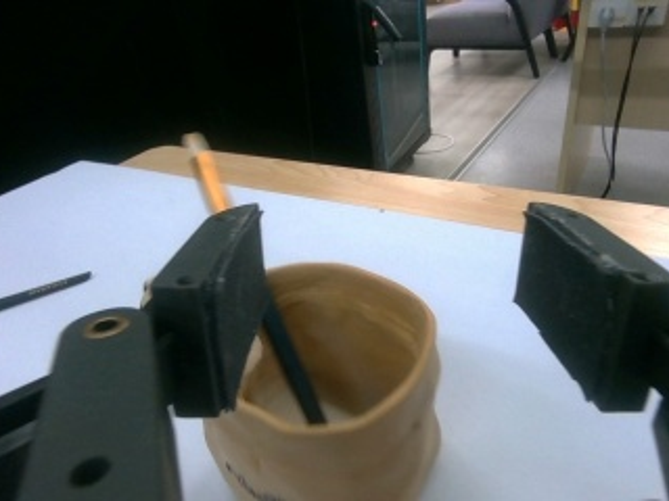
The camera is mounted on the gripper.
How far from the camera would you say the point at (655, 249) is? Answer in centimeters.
29.0 cm.
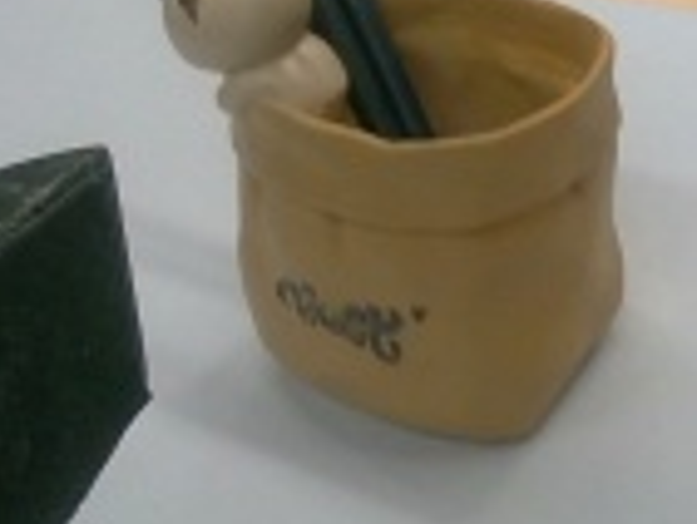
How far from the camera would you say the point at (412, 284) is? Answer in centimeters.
20.6 cm.
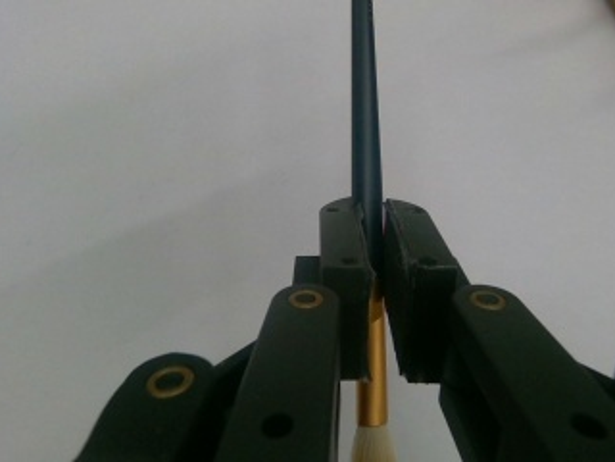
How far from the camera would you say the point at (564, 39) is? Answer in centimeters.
22.0 cm.
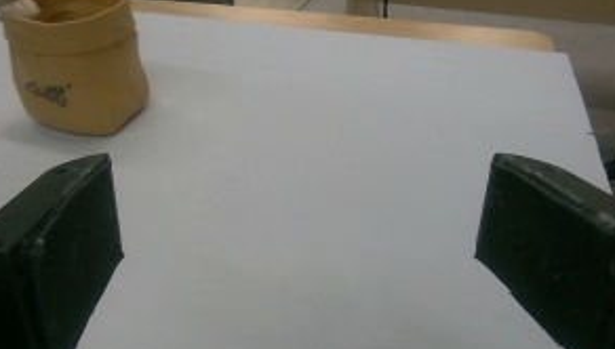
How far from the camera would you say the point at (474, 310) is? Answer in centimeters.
19.2 cm.
